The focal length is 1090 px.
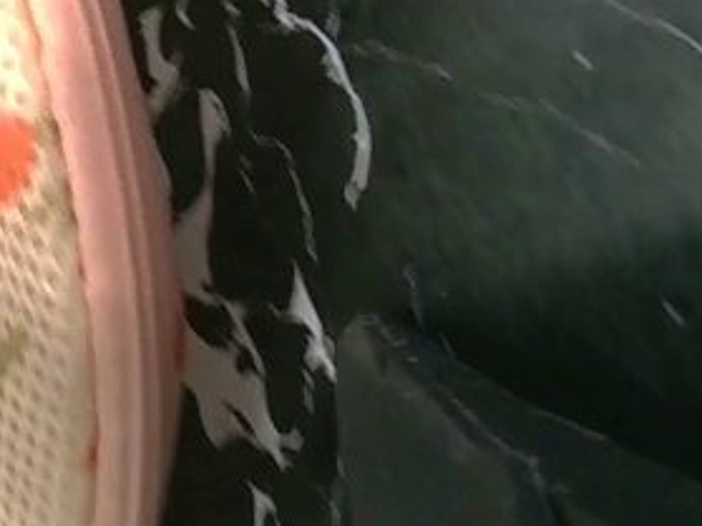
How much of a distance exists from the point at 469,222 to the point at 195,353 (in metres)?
0.057

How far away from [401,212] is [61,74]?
0.050 meters

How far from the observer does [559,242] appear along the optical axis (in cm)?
13.9

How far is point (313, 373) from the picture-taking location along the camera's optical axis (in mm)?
166

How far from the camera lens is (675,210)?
5.14 inches

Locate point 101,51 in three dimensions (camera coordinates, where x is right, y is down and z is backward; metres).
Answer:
(-0.031, -0.026, -0.132)

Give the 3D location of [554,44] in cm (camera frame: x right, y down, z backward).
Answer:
(2.3, -2.6, -13.7)

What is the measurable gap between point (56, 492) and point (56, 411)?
12 millimetres

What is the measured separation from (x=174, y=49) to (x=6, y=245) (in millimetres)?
54

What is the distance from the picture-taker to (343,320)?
162 millimetres

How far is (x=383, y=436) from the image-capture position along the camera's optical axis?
127mm

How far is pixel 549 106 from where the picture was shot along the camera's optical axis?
13.8 centimetres

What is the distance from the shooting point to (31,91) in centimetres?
13.2

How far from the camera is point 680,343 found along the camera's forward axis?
0.433 ft

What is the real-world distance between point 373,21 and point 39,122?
4.9 centimetres

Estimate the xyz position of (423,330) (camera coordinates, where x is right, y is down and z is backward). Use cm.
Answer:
(0.9, 0.9, -15.3)

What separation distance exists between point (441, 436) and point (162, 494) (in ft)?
0.179

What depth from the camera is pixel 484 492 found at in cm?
9.6
